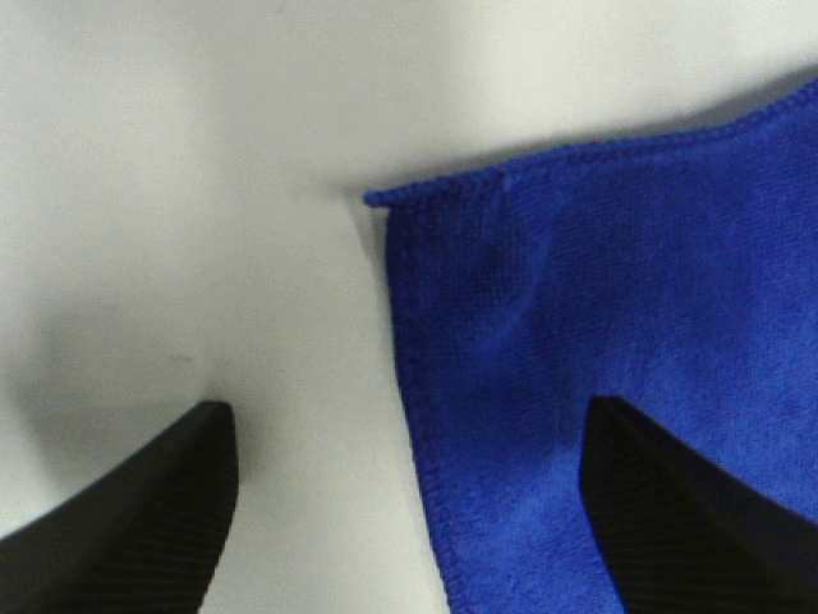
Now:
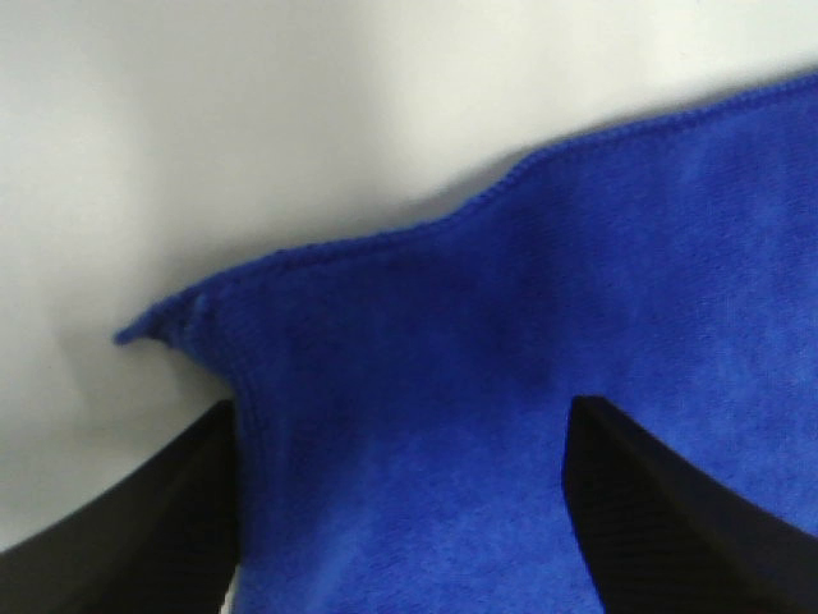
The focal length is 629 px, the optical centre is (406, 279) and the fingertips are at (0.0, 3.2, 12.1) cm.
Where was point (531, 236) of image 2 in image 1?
[806, 159]
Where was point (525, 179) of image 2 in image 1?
[813, 100]
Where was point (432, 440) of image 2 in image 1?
[686, 358]
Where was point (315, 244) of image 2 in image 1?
[597, 142]
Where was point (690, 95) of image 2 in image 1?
out of view
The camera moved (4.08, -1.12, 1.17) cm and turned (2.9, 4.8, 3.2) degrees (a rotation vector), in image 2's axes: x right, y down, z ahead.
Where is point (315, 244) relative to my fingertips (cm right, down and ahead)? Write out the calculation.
Match in image 1: (597, 142)
Lens distortion: small
With the camera's turn undone = (597, 142) rotated by (-2.9, -4.8, -3.2) degrees = (532, 169)
Disparity in x = 532 - 315 = 217 px
Pixels from centre = 532 - 406 = 126 px
Depth = (focal length * move right - pixels from centre * move ahead) / disparity = (629 * 4.08 - 126 * 1.17) / 217 = (2566.32 - 147.42) / 217 = 2418.9 / 217 = 11.1 cm
Right of the camera = (x - centre x) * depth / focal length = (315 - 406) * 11.1 / 629 = -1.6 cm
Down from the camera = (y - centre y) * depth / focal length = (244 - 279) * 11.1 / 629 = -0.6 cm
Offset = (right, down, depth) - fingertips = (-1.6, -0.6, 11.1) - (0.0, 3.2, 12.1) = (-1.6, -3.8, -1.0) cm
Between the fingers? no
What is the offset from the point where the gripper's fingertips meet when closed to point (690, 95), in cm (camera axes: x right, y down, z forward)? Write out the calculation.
Match in image 1: out of view, so can't triangulate
Depth: about 13.6 cm
Right of the camera = (x - centre x) * depth / focal length = (690 - 406) * 13.6 / 629 = 6.1 cm
Down from the camera = (y - centre y) * depth / focal length = (95 - 279) * 13.6 / 629 = -4.0 cm
Offset = (right, down, depth) - fingertips = (6.1, -4.0, 13.6) - (0.0, 3.2, 12.1) = (6.1, -7.2, 1.5) cm
Between the fingers? no
